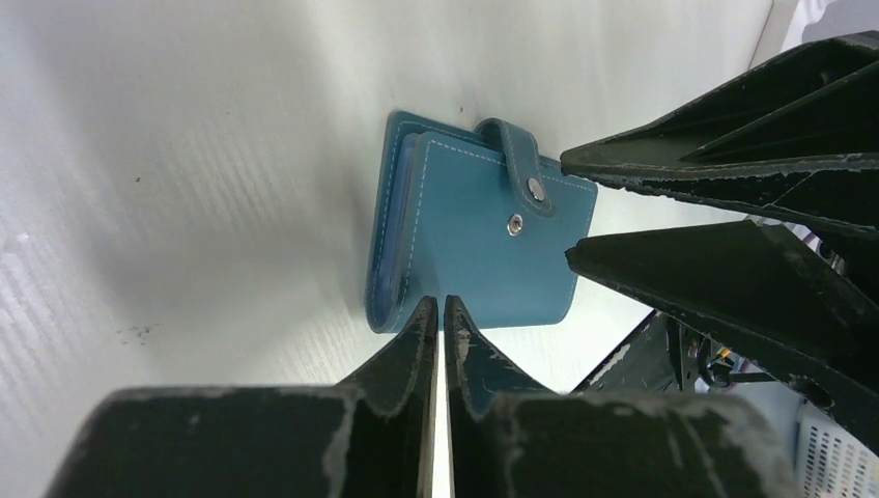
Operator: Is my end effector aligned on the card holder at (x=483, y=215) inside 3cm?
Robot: yes
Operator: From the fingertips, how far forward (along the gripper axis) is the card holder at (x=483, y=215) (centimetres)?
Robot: 4.1cm ahead.
